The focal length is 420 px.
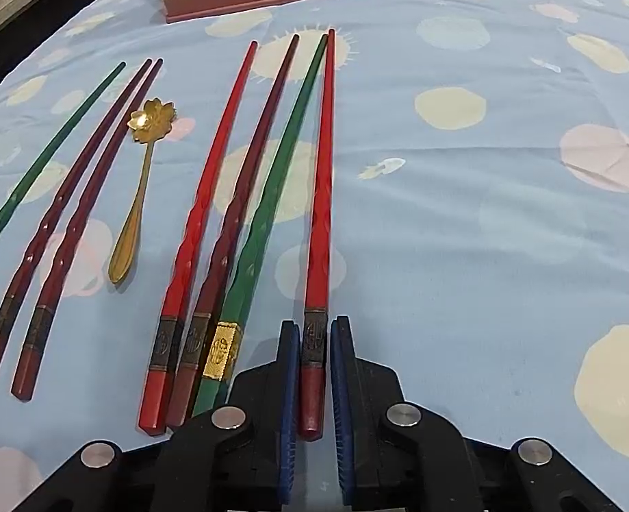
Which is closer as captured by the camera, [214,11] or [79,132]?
[79,132]

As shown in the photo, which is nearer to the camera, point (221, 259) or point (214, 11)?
point (221, 259)

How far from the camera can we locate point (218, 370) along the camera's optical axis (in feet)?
0.409

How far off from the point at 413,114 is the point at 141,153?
13.9 centimetres

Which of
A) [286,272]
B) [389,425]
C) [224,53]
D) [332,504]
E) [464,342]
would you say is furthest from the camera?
[224,53]

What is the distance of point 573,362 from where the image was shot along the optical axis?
0.112 meters

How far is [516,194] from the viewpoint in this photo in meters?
0.153

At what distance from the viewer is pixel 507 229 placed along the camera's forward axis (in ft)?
0.474

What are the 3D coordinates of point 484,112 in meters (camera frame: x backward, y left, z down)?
(-0.184, -0.082, -0.068)

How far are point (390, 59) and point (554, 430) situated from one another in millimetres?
204

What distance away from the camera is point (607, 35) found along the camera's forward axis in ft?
0.734

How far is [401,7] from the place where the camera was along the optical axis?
0.265m

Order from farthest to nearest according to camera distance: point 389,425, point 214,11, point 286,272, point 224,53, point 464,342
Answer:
point 214,11 → point 224,53 → point 286,272 → point 464,342 → point 389,425

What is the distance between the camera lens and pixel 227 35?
273mm

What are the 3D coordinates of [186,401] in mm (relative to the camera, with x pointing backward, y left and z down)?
(-121, 39, 45)

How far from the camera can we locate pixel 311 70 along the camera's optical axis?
0.733 feet

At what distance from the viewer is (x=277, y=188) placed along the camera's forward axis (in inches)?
6.74

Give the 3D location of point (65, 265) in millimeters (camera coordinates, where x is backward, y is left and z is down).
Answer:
(-165, 110, 6)

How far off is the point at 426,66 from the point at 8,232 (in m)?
0.249

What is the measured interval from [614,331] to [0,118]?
427 millimetres

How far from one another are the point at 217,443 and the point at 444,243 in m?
0.107

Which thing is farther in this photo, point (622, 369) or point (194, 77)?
point (194, 77)

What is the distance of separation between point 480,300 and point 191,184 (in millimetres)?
130
